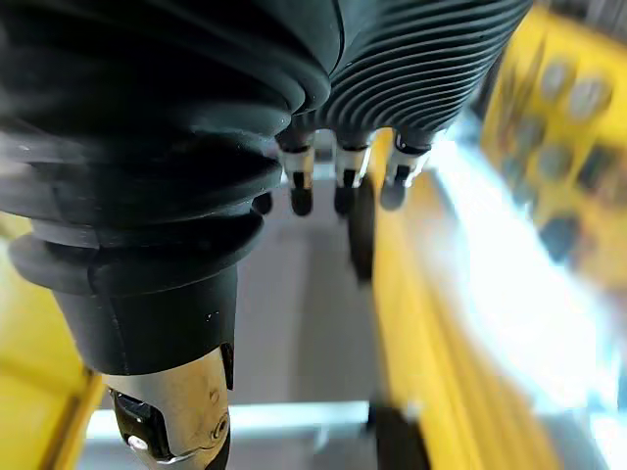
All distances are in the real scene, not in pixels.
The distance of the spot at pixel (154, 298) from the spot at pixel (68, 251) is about 20 millimetres.
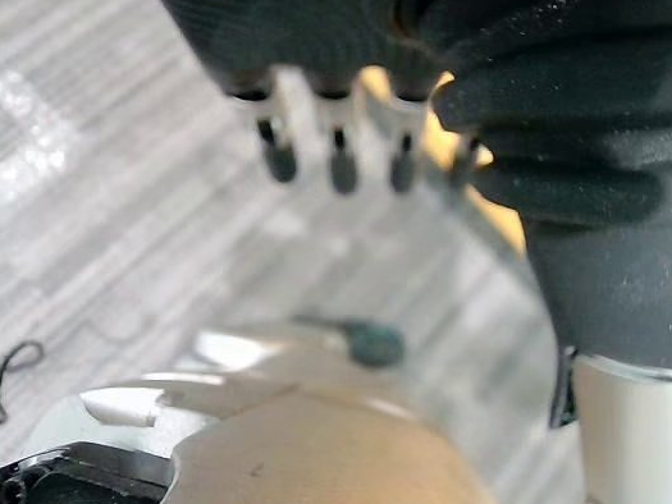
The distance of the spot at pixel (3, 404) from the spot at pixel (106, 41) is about 500 millimetres.
